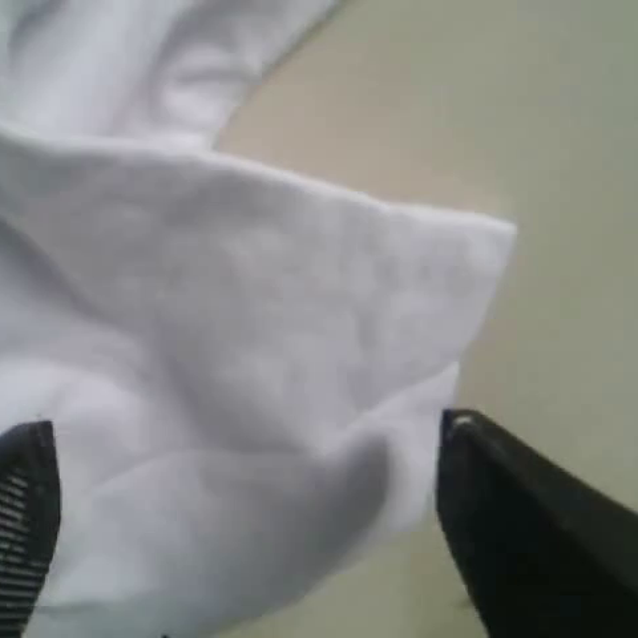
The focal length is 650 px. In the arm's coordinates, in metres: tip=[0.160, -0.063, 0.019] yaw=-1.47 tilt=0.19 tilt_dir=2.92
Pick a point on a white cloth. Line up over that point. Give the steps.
White cloth: pixel (238, 335)
Where the gripper would land: (253, 366)
Offset right in the picture ≈ -0.004 m
Offset up in the picture ≈ 0.007 m
Picture right, in the arm's axes = (cos(yaw), sin(yaw)) = (cos(-1.47), sin(-1.47)) = (0.101, -0.995)
Picture up, in the arm's axes = (-sin(yaw), cos(yaw)) = (0.995, 0.101)
Move = offset right * picture right + offset up * picture up = -0.004 * (0.101, -0.995) + 0.007 * (0.995, 0.101) = (0.007, 0.005) m
Target = tip + move = (0.160, -0.063) + (0.007, 0.005) = (0.167, -0.058) m
Distance to move = sqrt(0.007^2 + 0.005^2) = 0.009 m
Lined up before the move (within 0.02 m)? 0.009 < 0.02, so yes
